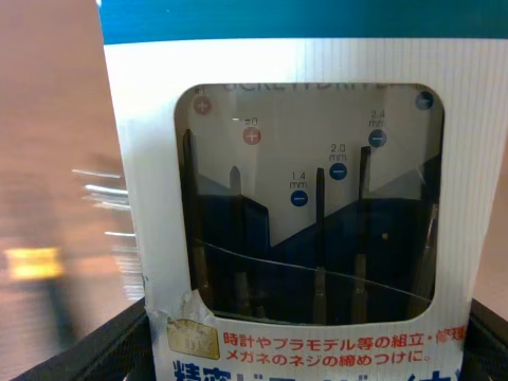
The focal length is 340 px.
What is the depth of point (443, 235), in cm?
6.7
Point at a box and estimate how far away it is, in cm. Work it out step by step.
Pixel: (313, 111)
Edge pixels: (128, 190), (494, 190)
Apparent size = 494 - 128 = 366 px
Physical size ~ 7.2 cm
Depth = focal length * physical size / apparent size = 340 * 7.2 / 366 = 6.7 cm
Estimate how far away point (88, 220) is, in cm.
24.7
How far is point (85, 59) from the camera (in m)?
0.235
